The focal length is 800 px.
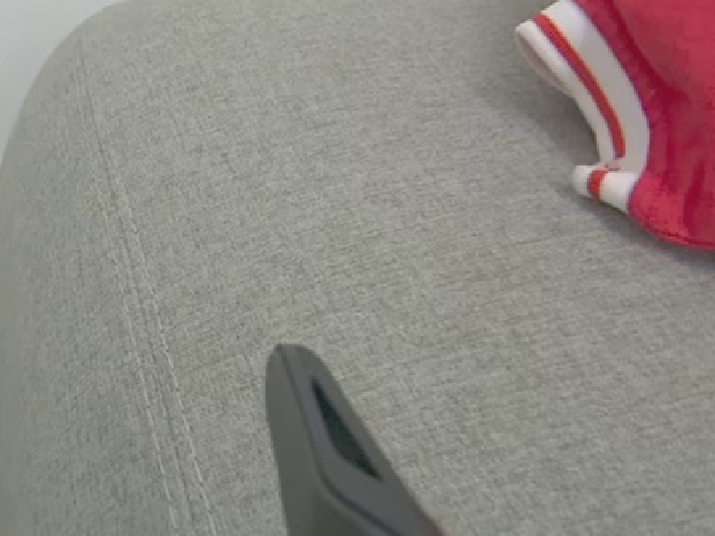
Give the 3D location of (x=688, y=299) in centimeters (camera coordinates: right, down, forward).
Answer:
(7.3, 0.8, 20.6)

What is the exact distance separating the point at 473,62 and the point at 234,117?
0.083 meters

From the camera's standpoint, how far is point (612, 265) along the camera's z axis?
212 mm

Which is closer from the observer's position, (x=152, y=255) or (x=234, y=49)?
(x=152, y=255)

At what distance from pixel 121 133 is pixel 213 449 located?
0.136 m

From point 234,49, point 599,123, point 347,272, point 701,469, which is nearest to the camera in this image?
point 701,469

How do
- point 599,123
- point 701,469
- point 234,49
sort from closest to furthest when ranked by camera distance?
point 701,469 < point 599,123 < point 234,49

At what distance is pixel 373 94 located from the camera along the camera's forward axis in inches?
10.54

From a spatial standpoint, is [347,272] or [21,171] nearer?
[347,272]

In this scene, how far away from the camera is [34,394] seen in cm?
22.4

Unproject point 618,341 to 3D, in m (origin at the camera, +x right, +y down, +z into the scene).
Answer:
(0.055, 0.017, 0.194)

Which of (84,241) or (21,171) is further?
(21,171)

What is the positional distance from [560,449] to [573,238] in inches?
2.57

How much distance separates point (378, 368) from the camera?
0.184 meters

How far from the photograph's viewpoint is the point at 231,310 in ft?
0.654

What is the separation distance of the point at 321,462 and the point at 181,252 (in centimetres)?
14.4

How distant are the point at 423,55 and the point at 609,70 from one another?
2.71 inches

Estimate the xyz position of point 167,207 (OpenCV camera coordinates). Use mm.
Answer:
(-57, -19, 232)

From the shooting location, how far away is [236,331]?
195mm

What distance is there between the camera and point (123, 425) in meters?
0.188

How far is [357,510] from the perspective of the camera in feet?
0.259

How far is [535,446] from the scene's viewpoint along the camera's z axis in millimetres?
172

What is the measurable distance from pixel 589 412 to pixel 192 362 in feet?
0.286
